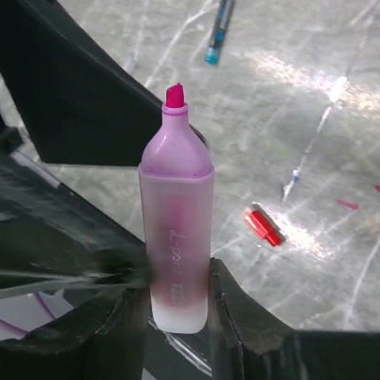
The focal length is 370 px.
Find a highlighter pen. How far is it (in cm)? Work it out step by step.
Location: (177, 224)
Opposite edges: (142, 208), (212, 208)
Size in pixels = 212 − 142 = 70 px
Physical size ≈ 2.3 cm
Distance from the camera = focal length × physical size / size in pixels = 370 × 2.3 / 70 = 12.2 cm
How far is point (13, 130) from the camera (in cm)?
16.4
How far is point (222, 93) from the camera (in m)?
0.333
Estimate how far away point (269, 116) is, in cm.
31.0
